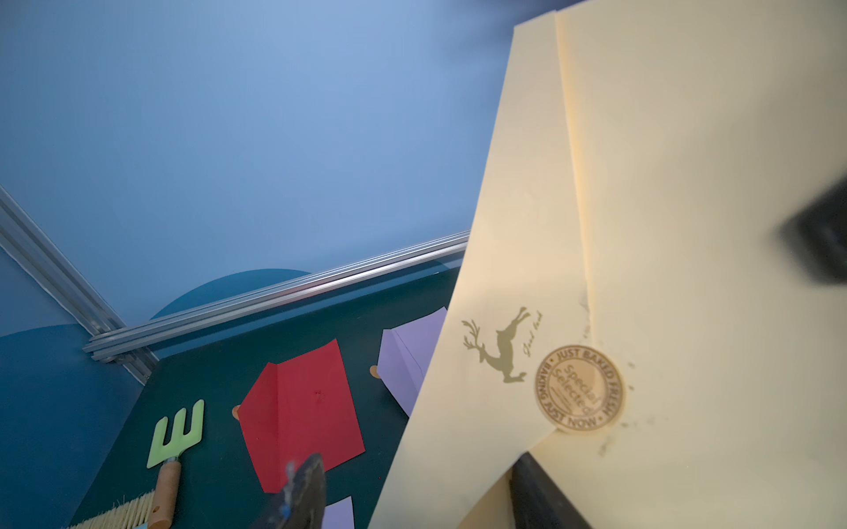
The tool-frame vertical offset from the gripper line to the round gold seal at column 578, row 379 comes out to 1.8 centimetres up.
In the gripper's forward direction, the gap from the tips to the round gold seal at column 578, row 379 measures 1.4 centimetres.
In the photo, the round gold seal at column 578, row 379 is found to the right of the gripper.
